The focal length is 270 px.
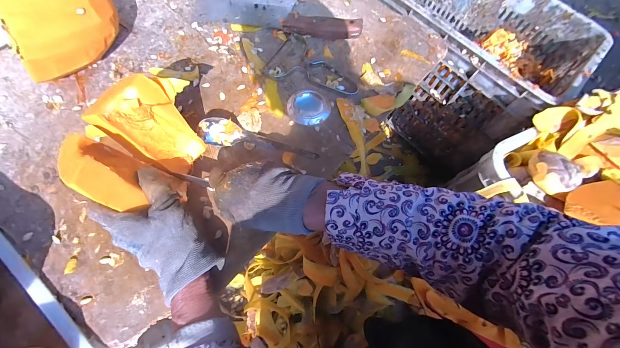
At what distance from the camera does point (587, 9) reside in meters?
1.036

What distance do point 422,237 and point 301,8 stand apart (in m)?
0.437

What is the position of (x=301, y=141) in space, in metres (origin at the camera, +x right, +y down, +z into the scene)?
(-0.012, -0.045, 0.372)

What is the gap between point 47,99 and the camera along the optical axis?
0.387m

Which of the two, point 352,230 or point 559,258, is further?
point 352,230

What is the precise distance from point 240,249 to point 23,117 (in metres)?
0.369

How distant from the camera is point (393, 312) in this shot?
18.38 inches

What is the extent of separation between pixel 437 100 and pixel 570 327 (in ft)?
1.633

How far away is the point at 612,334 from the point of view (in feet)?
0.446

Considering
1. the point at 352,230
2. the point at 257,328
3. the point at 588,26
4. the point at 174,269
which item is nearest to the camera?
the point at 352,230

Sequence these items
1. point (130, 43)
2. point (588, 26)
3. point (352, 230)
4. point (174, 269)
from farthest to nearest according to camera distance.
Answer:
point (588, 26) > point (130, 43) > point (174, 269) > point (352, 230)

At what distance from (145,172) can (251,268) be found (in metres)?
0.361

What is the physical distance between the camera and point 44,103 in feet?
1.261

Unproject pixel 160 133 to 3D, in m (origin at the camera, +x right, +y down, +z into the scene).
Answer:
(-0.170, -0.046, 0.302)

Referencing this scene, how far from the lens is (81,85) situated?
0.397 meters

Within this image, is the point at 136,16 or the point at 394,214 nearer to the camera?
the point at 394,214

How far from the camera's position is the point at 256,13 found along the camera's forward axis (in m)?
0.452

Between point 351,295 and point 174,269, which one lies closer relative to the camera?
point 174,269

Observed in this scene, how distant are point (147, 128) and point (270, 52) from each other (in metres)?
0.233

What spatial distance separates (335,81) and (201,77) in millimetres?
207

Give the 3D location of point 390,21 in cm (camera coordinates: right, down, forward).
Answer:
(14.4, -27.4, 47.7)

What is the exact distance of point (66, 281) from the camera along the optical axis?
12.04 inches

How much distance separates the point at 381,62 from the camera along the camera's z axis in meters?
0.437
